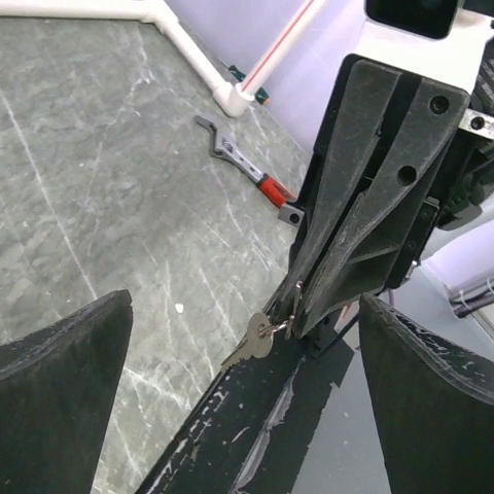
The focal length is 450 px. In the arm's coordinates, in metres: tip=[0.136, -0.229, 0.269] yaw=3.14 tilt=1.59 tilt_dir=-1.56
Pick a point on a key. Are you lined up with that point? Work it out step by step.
Key: at (257, 338)
Spot straight below the gripper: (32, 465)
Offset right in the image ≈ 0.026 m
Offset up in the image ≈ 0.008 m
Image right, in the arm's axes = (cos(yaw), sin(yaw)) = (cos(3.14), sin(3.14)) = (-1.000, 0.002)
Image up, in the arm's axes = (-sin(yaw), cos(yaw)) = (-0.002, -1.000)
Move = offset right × image right + offset up × image up = 0.026 × (-1.000, 0.002) + 0.008 × (-0.002, -1.000) = (-0.026, -0.008) m
New position = tip + move = (0.136, -0.229) + (-0.026, -0.008) = (0.110, -0.237) m
Length of the move = √((-0.026)² + (-0.008)²) = 0.027 m
Lined up (within 0.02 m)? 0.027 ≥ 0.02, so no
